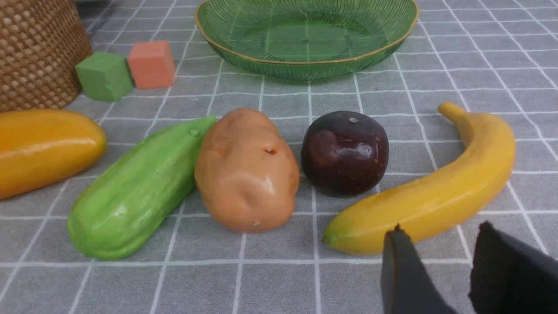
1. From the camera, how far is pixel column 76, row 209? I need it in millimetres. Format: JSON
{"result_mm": 243}
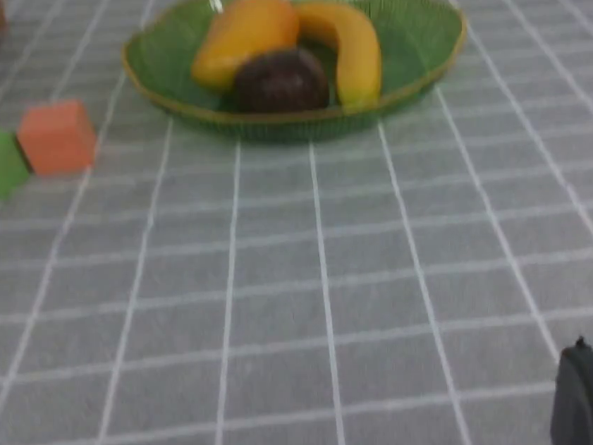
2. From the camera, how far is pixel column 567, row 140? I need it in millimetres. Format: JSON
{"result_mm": 401}
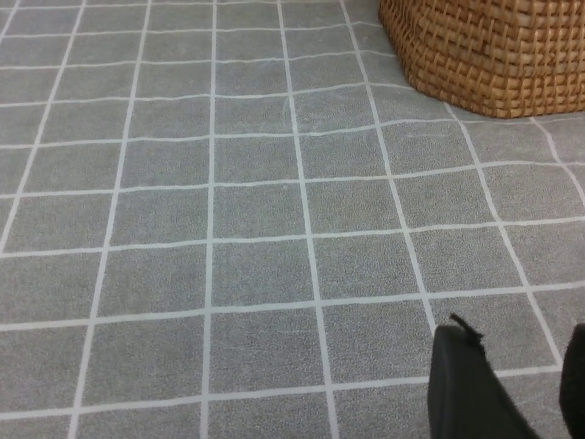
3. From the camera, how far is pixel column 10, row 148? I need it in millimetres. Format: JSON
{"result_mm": 315}
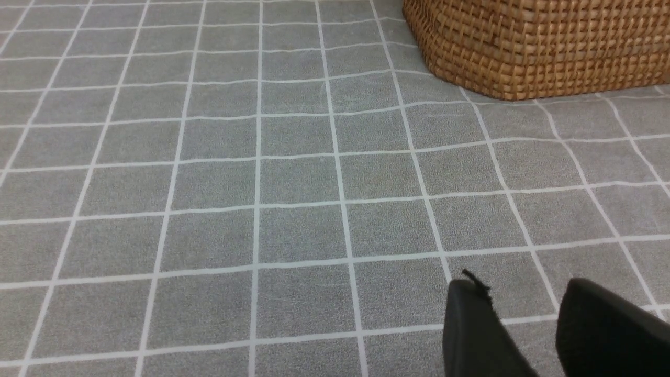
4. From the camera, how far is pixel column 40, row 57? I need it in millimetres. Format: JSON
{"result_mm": 358}
